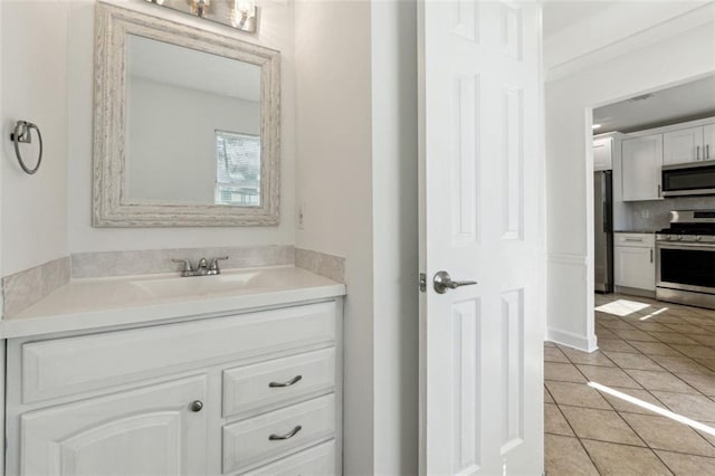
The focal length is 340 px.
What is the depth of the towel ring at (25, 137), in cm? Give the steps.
Opposite edges: (17, 120), (35, 173)
Actual size ~ 14.9 cm
Size in pixels = sqrt((35 - 17)**2 + (173 - 120)**2) = 56 px
Distance = focal length * actual size / size in pixels = 340 * 14.9 / 56 = 90.5 cm
